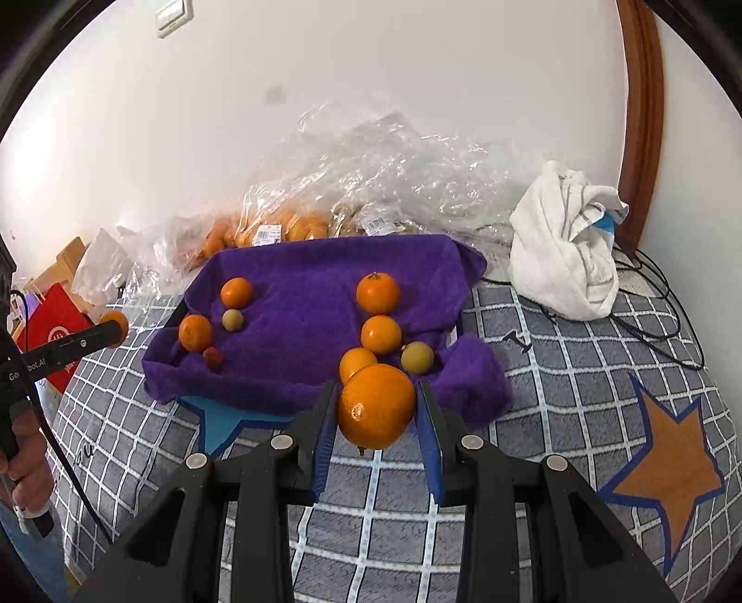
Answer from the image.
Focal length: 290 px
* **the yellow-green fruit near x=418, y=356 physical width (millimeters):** 25
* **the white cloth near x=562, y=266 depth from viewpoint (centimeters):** 22
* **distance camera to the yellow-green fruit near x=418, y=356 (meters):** 0.22
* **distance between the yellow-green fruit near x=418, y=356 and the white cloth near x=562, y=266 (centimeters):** 16
